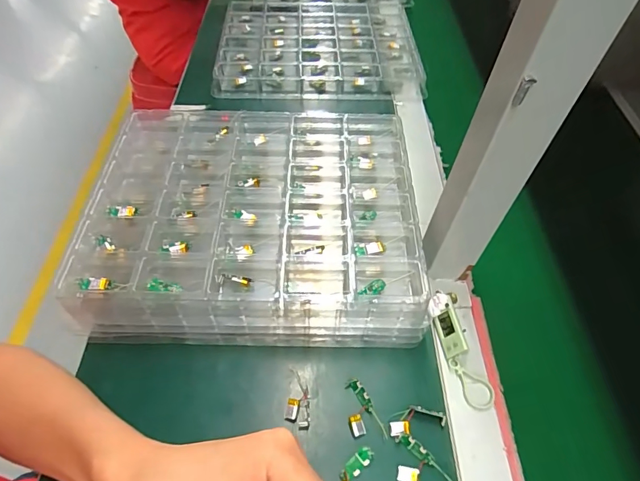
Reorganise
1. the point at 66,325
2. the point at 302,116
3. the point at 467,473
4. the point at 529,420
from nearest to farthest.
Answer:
1. the point at 467,473
2. the point at 66,325
3. the point at 302,116
4. the point at 529,420

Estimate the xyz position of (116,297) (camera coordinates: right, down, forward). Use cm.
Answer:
(-15.8, 4.5, 32.4)

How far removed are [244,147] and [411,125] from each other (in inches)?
9.24

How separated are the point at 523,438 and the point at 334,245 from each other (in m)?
0.809

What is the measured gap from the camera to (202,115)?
47.1cm

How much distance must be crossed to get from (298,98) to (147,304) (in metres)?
0.371

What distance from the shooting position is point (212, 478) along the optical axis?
18.4cm

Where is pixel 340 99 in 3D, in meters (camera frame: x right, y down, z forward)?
(0.028, -0.194, 0.588)

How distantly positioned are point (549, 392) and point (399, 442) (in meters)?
0.780

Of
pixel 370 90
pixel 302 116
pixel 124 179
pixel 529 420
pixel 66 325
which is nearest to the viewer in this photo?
pixel 66 325

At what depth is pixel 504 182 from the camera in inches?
12.27

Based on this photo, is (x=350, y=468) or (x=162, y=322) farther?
(x=162, y=322)

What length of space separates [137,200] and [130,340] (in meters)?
0.136

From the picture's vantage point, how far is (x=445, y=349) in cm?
36.1

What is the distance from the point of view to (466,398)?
1.120 ft

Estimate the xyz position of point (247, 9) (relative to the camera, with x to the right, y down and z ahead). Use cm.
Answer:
(-11.7, -36.8, 68.4)

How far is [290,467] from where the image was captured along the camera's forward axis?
0.186 m

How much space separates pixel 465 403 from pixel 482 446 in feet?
0.109

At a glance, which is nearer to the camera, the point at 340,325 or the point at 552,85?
the point at 552,85

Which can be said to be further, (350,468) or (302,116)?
(302,116)

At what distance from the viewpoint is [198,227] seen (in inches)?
14.90

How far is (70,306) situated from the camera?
0.331 m

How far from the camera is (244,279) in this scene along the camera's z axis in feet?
1.141
